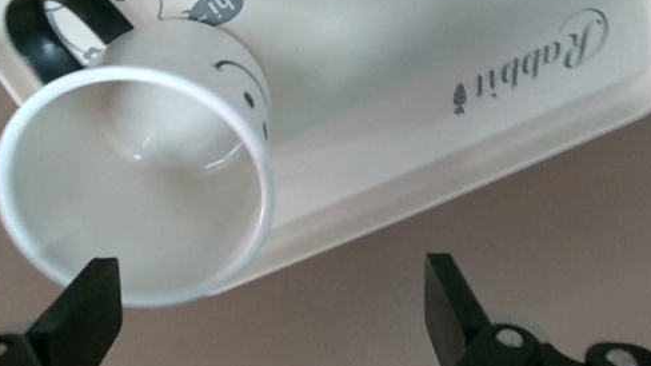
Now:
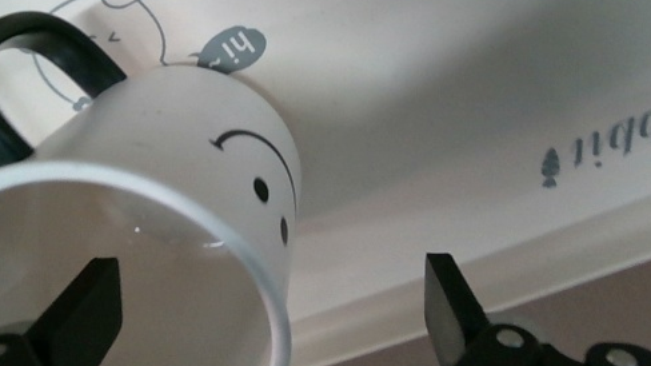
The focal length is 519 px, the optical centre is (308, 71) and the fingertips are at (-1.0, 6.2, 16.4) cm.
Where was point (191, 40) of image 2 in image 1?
[183, 0]
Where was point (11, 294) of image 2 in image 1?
[62, 195]
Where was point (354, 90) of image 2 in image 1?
[312, 39]
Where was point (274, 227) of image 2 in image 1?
[259, 126]
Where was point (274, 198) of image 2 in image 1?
[257, 108]
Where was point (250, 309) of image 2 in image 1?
[237, 200]
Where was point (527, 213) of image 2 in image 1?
[443, 134]
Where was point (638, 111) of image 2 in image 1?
[520, 54]
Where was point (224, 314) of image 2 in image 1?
[214, 214]
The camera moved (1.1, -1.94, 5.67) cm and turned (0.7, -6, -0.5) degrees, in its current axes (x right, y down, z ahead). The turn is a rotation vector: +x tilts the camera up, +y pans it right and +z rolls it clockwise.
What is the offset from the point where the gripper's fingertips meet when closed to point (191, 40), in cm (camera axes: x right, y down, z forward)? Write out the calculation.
In image 1: (183, 0)
Lens distortion: small
With the camera's turn undone = (183, 0) rotated by (-0.7, 6, 0.5) degrees = (240, 7)
Shift in x = 240 - 191 = 49 px
Pixels from centre = 240 - 308 = -68 px
Depth = (focal length * move right - pixels from centre * move ahead) / shift = (519 * 1.1 - (-68) * 5.67) / 49 = (570.9 - (-385.56)) / 49 = 956.46 / 49 = 19.5 cm
Right of the camera = (x - centre x) * depth / focal length = (191 - 308) * 19.5 / 519 = -4.4 cm
Down from the camera = (y - centre y) * depth / focal length = (40 - 71) * 19.5 / 519 = -1.2 cm
From the fingertips = (right, down, depth) - fingertips = (-4.4, -1.2, 19.5) - (-1.0, 6.2, 16.4) = (-3.4, -7.4, 3.1) cm
Between the fingers? no
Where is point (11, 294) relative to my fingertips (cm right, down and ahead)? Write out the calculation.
In image 1: (62, 195)
Lens distortion: small
With the camera's turn undone = (62, 195) rotated by (-0.7, 6, 0.5) degrees = (124, 194)
Shift in x = 124 - 11 = 113 px
Pixels from centre = 124 - 308 = -184 px
Depth = (focal length * move right - pixels from centre * move ahead) / shift = (519 * 1.1 - (-184) * 5.67) / 113 = (570.9 - (-1043.28)) / 113 = 1614.18 / 113 = 14.3 cm
Right of the camera = (x - centre x) * depth / focal length = (11 - 308) * 14.3 / 519 = -8.2 cm
Down from the camera = (y - centre y) * depth / focal length = (294 - 71) * 14.3 / 519 = 6.1 cm
From the fingertips = (right, down, depth) - fingertips = (-8.2, 6.1, 14.3) - (-1.0, 6.2, 16.4) = (-7.2, -0.1, -2.1) cm
Between the fingers? no
